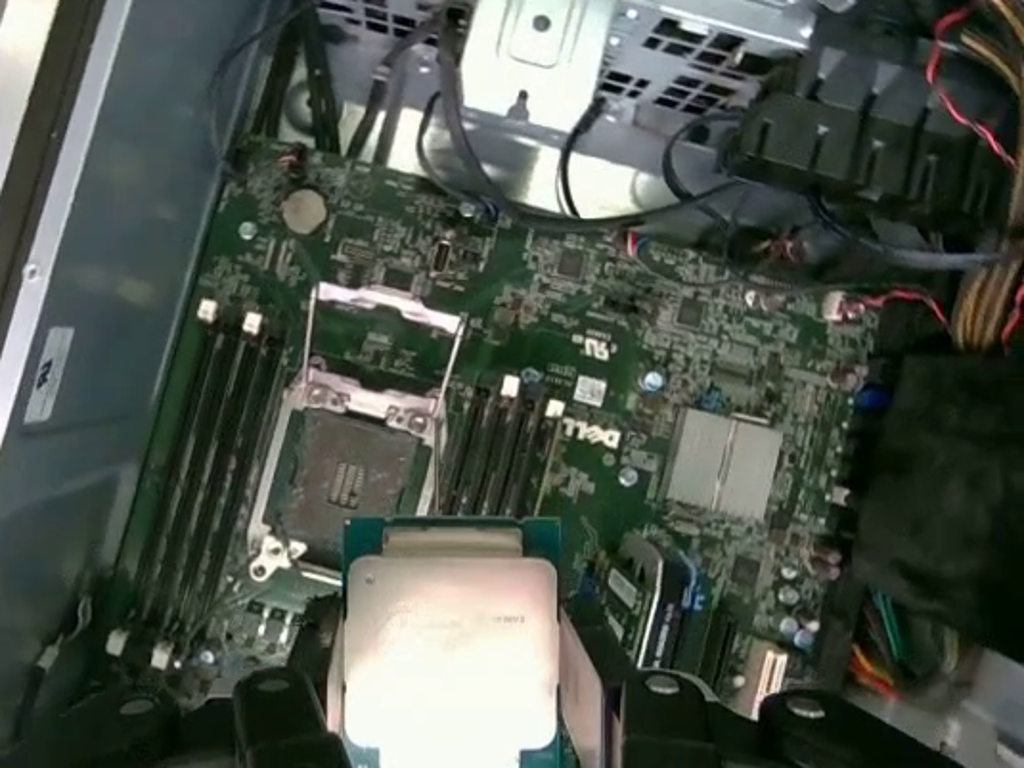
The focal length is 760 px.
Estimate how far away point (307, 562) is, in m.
0.34
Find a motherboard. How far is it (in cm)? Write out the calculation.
Position in the image: (393, 353)
Endpoints: (166, 390), (833, 563)
Apparent size = √((833 − 166)² + (563 − 390)²) = 689 px
Real size ≈ 30.5 cm
Distance = focal length × real size ÷ apparent size = 760 × 30.5 ÷ 689 = 33.6 cm
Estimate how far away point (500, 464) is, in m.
0.33
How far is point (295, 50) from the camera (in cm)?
36.7
